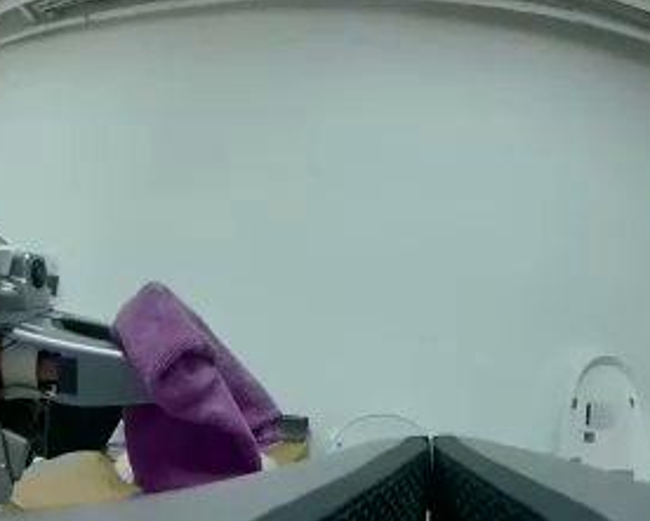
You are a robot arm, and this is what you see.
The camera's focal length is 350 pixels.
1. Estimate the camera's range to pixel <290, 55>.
It's roughly 1.55 m from the lens.
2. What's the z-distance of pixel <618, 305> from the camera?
Around 1.12 m.
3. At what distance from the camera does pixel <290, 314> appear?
Approximately 1.38 m.
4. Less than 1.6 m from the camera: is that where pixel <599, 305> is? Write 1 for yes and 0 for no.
1
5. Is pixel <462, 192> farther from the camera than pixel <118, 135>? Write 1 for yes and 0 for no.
0
